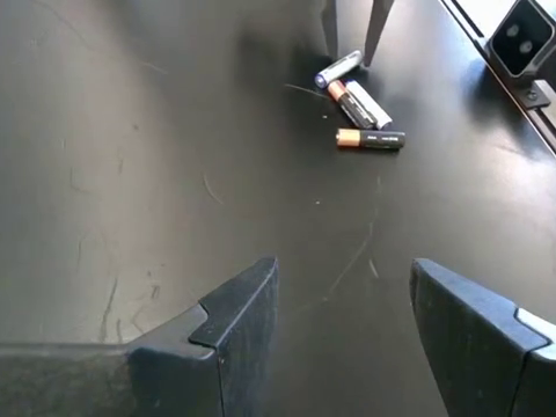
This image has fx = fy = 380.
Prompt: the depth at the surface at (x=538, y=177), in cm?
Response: 23.7 centimetres.

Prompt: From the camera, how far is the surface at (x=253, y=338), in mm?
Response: About 77 millimetres from the camera.

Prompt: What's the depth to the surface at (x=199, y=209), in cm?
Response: Around 21.6 centimetres.

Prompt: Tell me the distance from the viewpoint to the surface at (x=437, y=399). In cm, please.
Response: Estimated at 17.0 centimetres.

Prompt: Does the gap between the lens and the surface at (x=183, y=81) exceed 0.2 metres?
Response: yep

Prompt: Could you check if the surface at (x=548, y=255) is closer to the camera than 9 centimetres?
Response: nope

